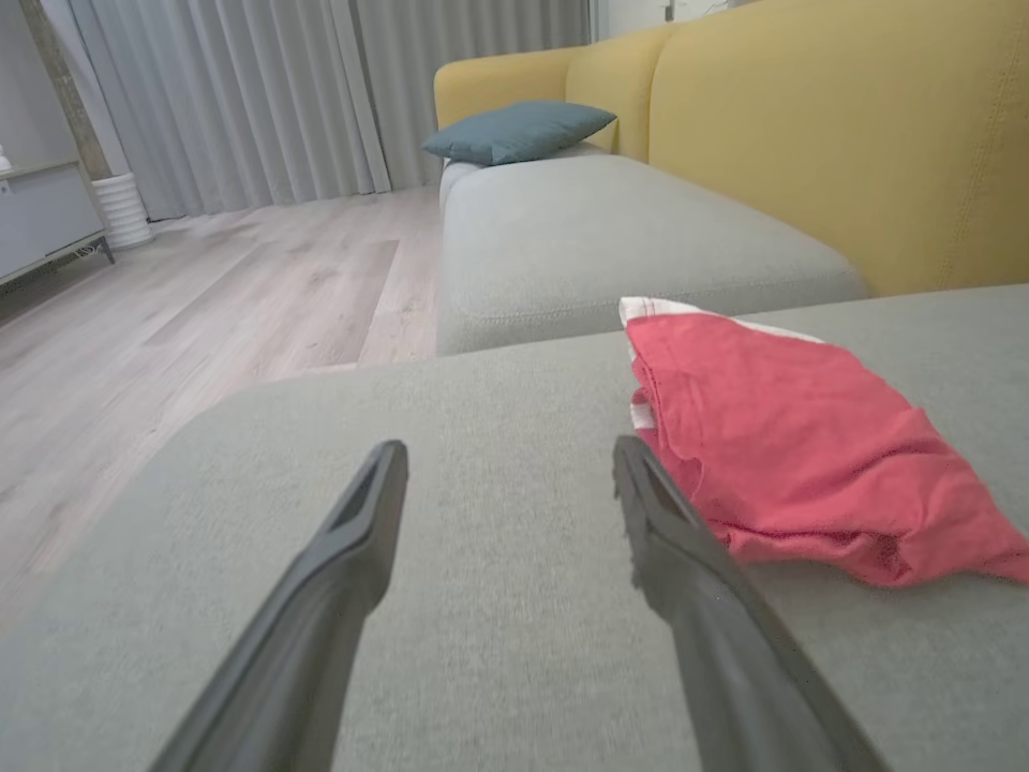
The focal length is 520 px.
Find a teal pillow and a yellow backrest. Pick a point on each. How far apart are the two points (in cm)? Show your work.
Teal pillow: at (509, 135), depth ≈ 155.9 cm
Yellow backrest: at (957, 132), depth ≈ 55.3 cm
Offset across the image ≈ 71.0 cm
Depth offset = 155.9 - 55.3 = 100.6 cm
Total distance = √(offset across the image² + depth offset²) = √(71.0² + 100.6²) = 123.1 cm
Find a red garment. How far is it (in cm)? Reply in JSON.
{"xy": [819, 473], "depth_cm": 23.2}
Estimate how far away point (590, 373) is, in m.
0.407
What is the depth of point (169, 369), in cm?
141.9
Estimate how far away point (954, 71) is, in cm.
54.3
